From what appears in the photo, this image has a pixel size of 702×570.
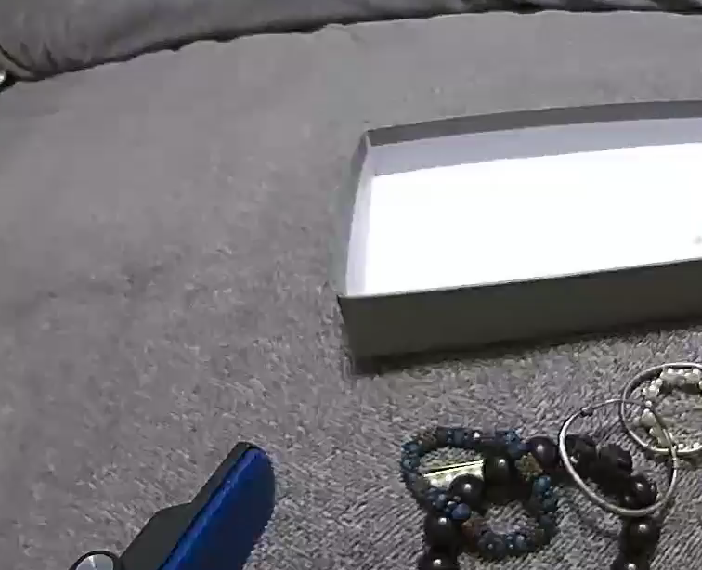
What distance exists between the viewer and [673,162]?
345 millimetres

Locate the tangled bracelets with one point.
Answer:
(655, 443)

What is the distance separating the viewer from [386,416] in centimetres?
23.6

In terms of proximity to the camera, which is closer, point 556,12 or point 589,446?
point 589,446

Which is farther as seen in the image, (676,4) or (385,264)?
(676,4)

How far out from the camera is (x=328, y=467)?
0.731 ft

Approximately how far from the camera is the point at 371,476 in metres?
0.215

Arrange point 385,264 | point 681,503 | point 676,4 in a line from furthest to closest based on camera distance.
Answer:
1. point 676,4
2. point 385,264
3. point 681,503

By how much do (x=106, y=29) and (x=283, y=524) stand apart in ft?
3.276

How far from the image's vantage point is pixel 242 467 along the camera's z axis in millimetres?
104

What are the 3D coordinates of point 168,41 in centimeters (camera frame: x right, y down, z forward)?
(-33.0, -39.9, 87.6)

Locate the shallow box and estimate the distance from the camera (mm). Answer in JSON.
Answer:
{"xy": [599, 304], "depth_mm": 230}

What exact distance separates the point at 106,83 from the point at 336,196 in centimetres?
61.5

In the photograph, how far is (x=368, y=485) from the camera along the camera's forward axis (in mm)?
213

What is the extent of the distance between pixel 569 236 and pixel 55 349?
1.064 ft

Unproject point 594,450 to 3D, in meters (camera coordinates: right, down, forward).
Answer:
(0.086, 0.061, 0.187)

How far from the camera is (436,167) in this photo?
0.397m

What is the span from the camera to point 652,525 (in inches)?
6.59
